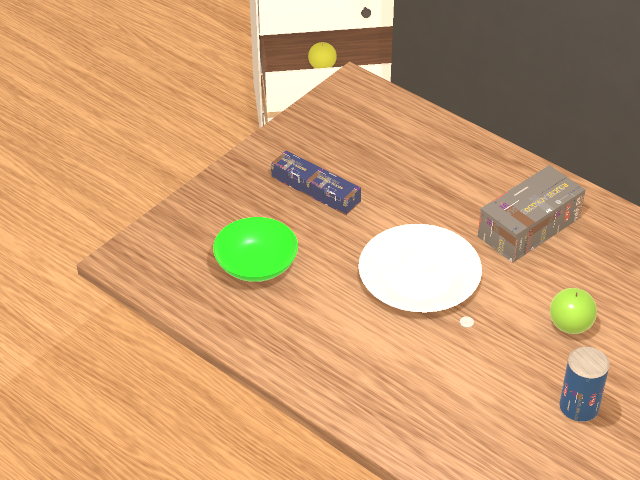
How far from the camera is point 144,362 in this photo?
3.40 m

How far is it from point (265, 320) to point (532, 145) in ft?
2.84

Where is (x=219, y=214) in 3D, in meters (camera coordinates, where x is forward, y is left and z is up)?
(2.573, 0.193, 0.049)

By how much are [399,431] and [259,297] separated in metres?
0.39

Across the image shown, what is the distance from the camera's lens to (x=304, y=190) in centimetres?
260.5

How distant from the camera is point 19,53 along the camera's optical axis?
170.32 inches

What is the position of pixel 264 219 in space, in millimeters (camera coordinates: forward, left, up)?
(2500, 104, 38)

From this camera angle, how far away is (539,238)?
98.21 inches

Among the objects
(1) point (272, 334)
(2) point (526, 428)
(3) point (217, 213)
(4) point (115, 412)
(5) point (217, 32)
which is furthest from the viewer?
(5) point (217, 32)

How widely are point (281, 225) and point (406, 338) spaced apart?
332 mm

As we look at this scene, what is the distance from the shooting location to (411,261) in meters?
2.48

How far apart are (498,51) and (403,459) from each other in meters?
1.05

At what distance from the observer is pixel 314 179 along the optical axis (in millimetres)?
2585

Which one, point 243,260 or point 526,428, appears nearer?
point 526,428

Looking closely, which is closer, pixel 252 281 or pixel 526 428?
pixel 526 428

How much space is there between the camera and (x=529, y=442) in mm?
2186

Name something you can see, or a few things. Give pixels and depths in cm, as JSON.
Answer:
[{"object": "can", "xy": [584, 384], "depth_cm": 214.4}, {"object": "box", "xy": [530, 213], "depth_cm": 246.3}]

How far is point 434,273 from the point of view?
2.45 meters
